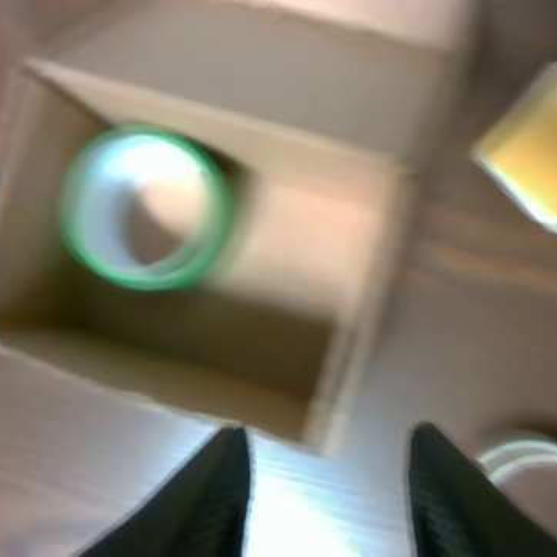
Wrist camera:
Q: I want to touch the small brown cardboard box at 310,95. How should I move, in my own frame, in millimeters?
A: 10 mm to the left, 49 mm up and 198 mm forward to get there.
Q: What's the approach distance from the fingertips to the green tape roll at 135,155, in millimeters?
A: Close to 218 mm.
Q: up or down, end-effector frame, gripper line to the green tape roll at 135,155, how far
Give it in millimeters.
A: Around 15 mm up, I think.
Q: Looking at this frame, should the TCP go left to align with the green tape roll at 135,155?
A: yes
